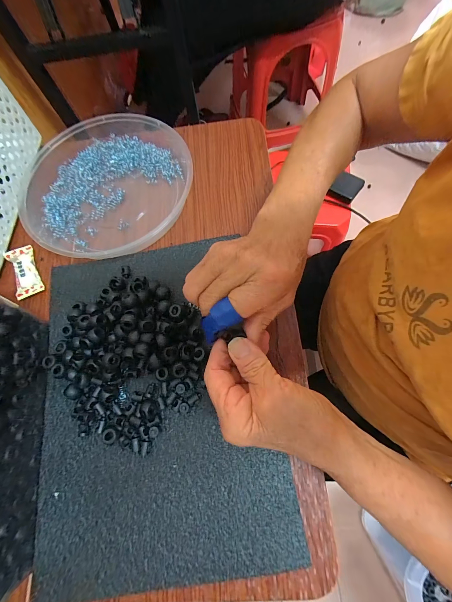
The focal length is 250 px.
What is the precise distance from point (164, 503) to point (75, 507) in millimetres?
88

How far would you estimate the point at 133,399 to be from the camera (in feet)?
0.864

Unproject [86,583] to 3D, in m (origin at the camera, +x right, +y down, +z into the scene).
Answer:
(-0.124, 0.252, 0.223)

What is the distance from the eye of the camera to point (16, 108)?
1.189ft

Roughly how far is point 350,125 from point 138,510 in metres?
0.427

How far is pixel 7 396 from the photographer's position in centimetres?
23.4

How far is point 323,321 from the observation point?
0.361 metres

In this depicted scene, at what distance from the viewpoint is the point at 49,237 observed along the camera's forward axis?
0.342 metres

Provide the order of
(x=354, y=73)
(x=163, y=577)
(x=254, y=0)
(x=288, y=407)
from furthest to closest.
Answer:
(x=254, y=0) → (x=354, y=73) → (x=163, y=577) → (x=288, y=407)

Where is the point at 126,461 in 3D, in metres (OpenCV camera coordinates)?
(-0.100, 0.162, 0.252)

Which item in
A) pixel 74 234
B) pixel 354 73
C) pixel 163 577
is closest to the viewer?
pixel 163 577

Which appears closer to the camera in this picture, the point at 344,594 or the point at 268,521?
the point at 268,521

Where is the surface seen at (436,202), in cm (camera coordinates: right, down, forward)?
(17.3, -8.1, 20.5)

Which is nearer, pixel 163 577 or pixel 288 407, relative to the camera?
pixel 288 407

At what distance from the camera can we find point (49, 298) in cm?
32.4

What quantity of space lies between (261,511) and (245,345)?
16.1 cm

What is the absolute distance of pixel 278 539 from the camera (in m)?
0.220

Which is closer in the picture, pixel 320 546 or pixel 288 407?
pixel 288 407

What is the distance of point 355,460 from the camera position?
6.57 inches

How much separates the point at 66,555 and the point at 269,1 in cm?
101.8

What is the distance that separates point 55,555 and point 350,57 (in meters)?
1.943

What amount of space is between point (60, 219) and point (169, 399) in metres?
0.296

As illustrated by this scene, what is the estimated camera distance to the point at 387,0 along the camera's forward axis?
125.0 cm
